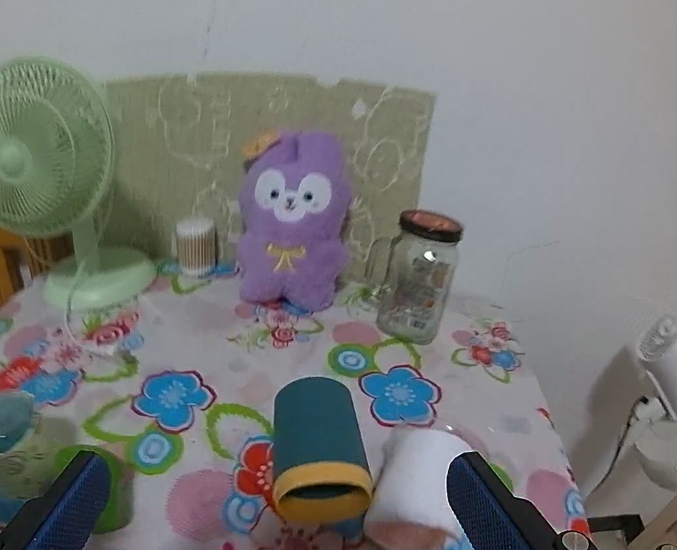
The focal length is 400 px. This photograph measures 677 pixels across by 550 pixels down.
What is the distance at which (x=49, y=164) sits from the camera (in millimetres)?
331

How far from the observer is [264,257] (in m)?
0.48

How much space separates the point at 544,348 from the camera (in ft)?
2.12

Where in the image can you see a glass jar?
[420, 279]

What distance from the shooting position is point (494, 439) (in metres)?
0.34

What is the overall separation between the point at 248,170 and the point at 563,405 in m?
0.72

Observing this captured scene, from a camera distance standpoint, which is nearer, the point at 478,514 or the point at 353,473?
the point at 478,514

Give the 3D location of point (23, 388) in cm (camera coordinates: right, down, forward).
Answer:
(-32.0, 10.5, 30.7)

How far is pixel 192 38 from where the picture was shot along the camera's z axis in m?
0.47

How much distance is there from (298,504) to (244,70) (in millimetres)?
512

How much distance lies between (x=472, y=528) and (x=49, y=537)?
0.353 feet

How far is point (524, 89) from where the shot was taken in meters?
0.48

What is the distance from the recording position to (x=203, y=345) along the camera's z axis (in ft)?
1.37

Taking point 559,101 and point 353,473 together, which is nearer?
point 353,473

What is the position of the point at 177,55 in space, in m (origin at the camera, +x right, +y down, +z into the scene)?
(-0.208, -0.320, 0.475)

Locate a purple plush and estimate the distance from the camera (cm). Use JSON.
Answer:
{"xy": [293, 219], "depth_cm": 47.4}

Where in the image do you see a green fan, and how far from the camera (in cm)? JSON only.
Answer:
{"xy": [42, 173], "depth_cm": 33.1}

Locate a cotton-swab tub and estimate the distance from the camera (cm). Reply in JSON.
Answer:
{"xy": [194, 245], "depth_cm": 54.0}

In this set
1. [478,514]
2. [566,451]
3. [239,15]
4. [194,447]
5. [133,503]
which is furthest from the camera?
[566,451]

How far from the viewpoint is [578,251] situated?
0.57m

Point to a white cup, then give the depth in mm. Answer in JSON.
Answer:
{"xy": [420, 493], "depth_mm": 217}

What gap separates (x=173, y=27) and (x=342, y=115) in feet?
0.89
